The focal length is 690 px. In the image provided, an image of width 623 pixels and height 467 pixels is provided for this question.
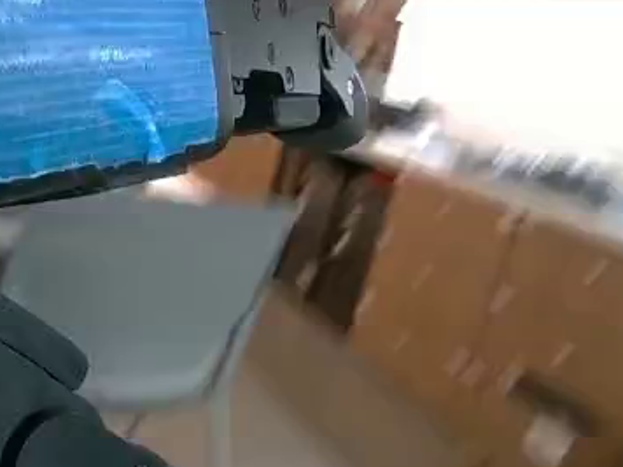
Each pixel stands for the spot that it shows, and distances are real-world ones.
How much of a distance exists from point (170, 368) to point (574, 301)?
3.629ft

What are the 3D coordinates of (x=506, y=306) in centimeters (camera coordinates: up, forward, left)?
(-19.6, 187.9, -50.8)

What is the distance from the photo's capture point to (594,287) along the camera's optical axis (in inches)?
67.25

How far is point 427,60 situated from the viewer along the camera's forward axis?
2540 mm

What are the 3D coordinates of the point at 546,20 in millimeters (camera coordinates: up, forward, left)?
(649, 2236, -710)

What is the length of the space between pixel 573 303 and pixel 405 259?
0.559 m

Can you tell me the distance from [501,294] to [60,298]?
1326mm

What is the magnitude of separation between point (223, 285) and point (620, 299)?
3.516ft

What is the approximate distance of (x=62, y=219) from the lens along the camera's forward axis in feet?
2.649

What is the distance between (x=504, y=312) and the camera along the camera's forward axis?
187.9 centimetres

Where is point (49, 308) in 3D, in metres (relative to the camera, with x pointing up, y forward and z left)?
(-0.099, 0.870, 0.346)

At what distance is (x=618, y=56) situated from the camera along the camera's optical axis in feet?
6.725

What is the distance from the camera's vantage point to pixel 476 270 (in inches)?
77.67

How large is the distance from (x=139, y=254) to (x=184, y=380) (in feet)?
0.886

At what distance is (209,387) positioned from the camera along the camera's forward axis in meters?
1.094

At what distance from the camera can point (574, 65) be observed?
7.025 feet

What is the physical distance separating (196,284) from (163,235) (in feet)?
0.343

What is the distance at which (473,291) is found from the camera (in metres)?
1.969
